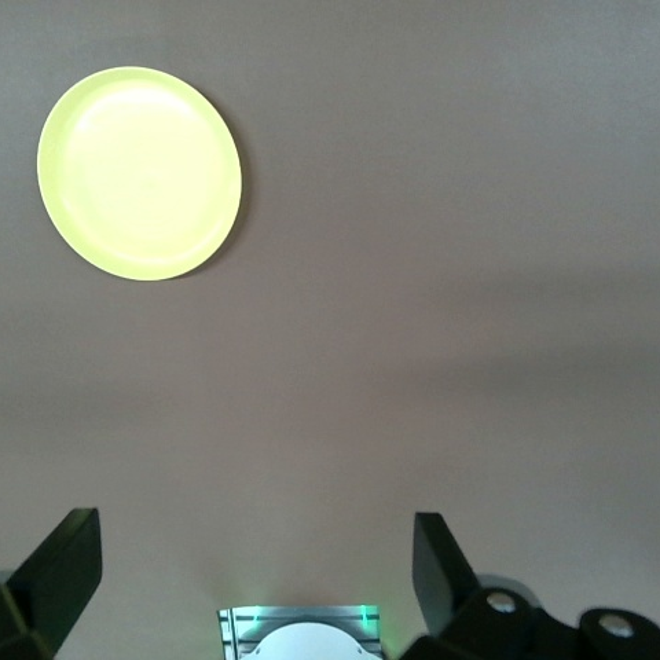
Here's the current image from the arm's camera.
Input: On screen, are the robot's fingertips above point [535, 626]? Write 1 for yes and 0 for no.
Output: 1
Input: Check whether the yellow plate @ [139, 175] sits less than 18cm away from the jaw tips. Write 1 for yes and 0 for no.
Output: 0
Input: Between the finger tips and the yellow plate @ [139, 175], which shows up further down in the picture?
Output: the finger tips
